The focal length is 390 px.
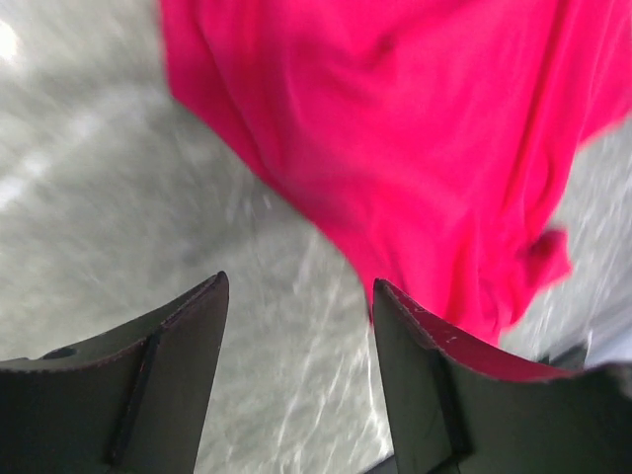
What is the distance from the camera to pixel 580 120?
0.280 m

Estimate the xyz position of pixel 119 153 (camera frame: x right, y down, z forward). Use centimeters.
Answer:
(-8.0, -3.5, 15.7)

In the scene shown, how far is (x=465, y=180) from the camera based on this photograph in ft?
0.885

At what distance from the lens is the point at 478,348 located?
0.268 ft

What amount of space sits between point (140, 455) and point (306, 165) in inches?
4.79

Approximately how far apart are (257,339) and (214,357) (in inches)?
3.62

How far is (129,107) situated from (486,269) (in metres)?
0.266

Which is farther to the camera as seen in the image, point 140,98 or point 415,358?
point 140,98

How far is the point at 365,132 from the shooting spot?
0.579 ft

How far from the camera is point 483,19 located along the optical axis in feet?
0.671

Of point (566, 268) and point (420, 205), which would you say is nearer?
point (420, 205)

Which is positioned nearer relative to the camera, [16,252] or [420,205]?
[16,252]

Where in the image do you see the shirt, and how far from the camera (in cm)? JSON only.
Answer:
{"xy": [415, 138], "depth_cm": 22.2}

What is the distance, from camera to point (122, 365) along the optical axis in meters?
0.071

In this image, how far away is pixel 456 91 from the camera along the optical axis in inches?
9.14

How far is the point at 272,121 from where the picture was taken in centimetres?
15.2

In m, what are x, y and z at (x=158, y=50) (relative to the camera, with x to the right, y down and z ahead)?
(-0.062, -0.075, 0.153)

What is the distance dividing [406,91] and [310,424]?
226mm
